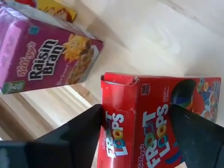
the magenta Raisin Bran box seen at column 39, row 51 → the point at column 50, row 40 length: 14mm
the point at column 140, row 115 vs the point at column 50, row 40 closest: The point at column 140, row 115
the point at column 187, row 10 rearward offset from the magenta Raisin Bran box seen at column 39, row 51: 35mm
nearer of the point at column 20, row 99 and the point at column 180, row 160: The point at column 180, row 160
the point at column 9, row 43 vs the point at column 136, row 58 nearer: The point at column 9, row 43
